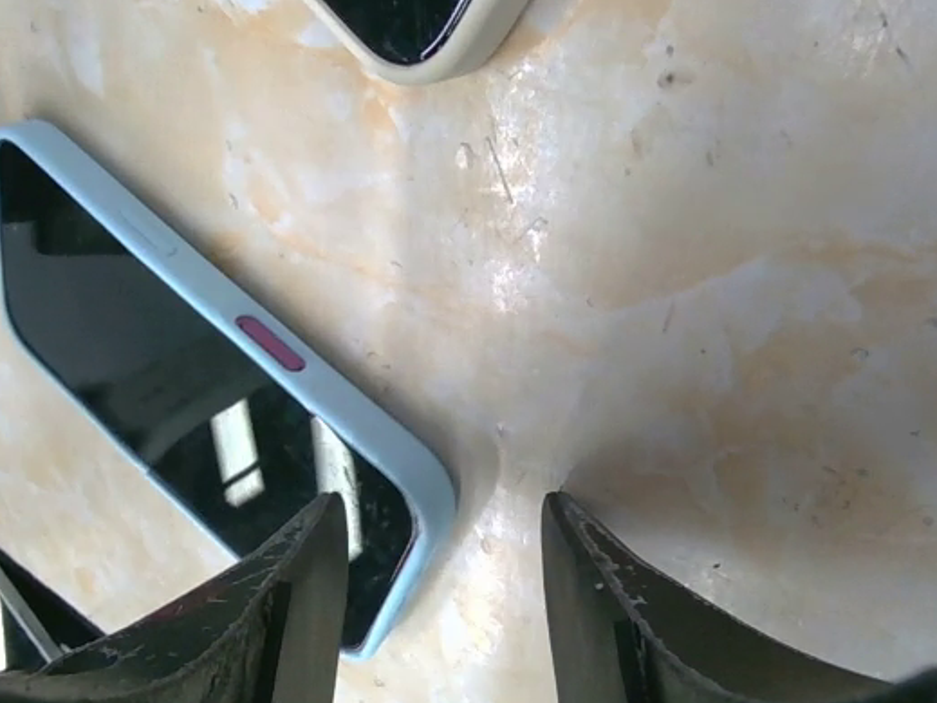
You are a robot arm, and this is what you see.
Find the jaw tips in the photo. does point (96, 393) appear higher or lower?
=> higher
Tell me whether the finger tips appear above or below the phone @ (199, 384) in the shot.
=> below
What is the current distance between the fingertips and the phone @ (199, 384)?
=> ~2.9 in
